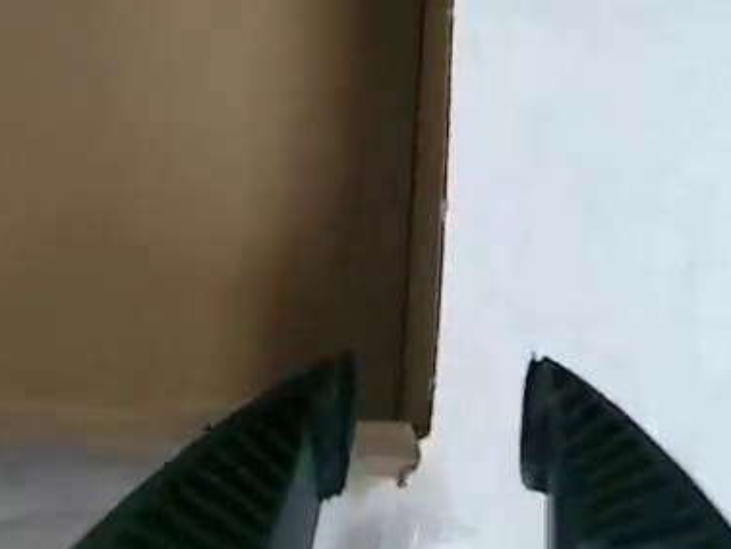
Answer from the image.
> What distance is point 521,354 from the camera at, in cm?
20.2 centimeters
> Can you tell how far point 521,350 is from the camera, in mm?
202 millimeters
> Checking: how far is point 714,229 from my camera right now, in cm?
21.4 centimeters
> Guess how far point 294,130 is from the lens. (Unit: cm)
22.1 centimeters
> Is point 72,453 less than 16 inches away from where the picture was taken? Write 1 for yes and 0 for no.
1
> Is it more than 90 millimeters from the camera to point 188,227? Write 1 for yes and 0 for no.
1
